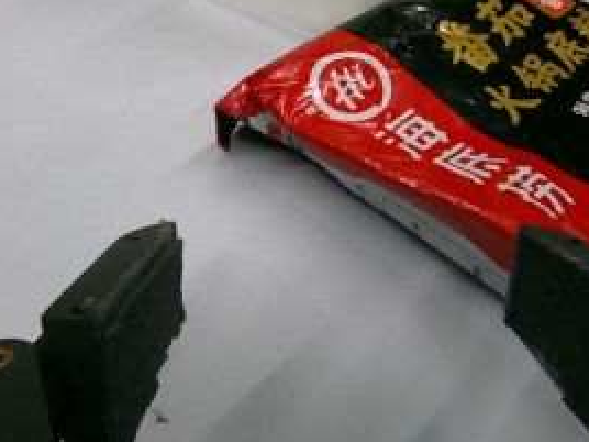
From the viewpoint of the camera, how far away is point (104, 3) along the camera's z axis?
0.899ft

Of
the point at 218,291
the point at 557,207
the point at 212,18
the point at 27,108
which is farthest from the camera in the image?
the point at 212,18

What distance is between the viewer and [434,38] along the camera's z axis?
16.9 cm

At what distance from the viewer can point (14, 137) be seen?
20.0cm

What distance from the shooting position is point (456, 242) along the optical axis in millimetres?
132

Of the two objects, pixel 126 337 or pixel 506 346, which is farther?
pixel 506 346

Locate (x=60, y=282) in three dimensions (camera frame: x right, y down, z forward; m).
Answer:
(-0.073, 0.019, 0.150)

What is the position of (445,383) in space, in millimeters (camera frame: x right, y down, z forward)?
(39, 42, 123)

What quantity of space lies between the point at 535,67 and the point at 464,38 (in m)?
0.03

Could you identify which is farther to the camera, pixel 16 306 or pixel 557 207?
pixel 16 306

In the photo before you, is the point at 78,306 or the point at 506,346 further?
the point at 506,346

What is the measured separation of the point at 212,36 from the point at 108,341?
0.21m

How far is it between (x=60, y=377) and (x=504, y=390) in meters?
0.10

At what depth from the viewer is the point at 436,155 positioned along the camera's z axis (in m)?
0.14

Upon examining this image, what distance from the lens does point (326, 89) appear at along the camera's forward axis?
15.5 cm

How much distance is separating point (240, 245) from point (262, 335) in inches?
1.32

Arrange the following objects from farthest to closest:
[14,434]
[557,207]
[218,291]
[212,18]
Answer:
[212,18], [218,291], [557,207], [14,434]

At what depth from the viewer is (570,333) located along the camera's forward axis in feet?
0.25

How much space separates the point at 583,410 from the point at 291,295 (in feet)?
0.27

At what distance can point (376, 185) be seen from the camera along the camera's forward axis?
0.14m

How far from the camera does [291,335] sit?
0.13 metres

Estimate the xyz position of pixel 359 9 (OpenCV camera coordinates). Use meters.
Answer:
(0.030, -0.097, 0.219)

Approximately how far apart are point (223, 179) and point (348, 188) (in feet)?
0.15
